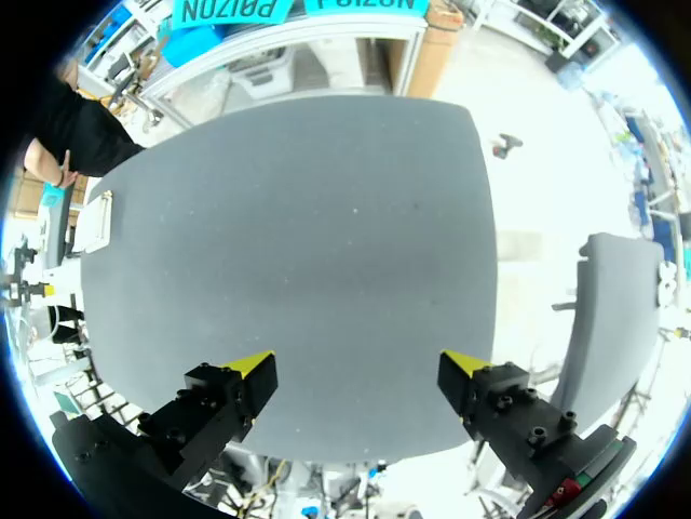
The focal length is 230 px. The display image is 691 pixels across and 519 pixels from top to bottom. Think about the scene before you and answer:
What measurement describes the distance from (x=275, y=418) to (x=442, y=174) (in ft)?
1.671

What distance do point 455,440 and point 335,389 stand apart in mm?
271

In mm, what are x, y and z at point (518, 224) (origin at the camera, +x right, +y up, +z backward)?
(1042, 289, -1196)

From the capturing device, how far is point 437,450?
32.8 cm

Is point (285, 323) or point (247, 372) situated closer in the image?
point (247, 372)

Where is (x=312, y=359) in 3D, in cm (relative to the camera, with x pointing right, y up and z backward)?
(-6.9, -14.0, -33.0)

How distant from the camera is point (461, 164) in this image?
0.331 m

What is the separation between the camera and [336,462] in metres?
0.329

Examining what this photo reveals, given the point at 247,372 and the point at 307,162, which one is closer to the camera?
the point at 247,372

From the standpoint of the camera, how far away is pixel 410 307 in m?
0.330

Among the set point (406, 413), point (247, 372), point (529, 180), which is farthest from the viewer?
point (529, 180)

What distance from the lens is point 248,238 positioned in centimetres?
33.0

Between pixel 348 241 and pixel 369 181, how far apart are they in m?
0.099

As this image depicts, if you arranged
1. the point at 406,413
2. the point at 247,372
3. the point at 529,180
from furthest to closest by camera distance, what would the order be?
the point at 529,180
the point at 406,413
the point at 247,372

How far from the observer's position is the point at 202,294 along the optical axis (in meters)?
0.330

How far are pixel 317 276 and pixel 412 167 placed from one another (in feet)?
0.739

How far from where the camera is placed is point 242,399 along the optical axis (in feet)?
0.248

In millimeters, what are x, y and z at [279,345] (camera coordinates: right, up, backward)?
(-123, -119, -330)

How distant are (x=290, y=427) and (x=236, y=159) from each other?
1.601ft

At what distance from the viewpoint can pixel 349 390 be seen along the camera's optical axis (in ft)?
1.083

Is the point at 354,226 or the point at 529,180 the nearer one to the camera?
the point at 354,226

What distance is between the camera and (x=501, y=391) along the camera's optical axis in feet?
0.203

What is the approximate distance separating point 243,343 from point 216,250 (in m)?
0.161
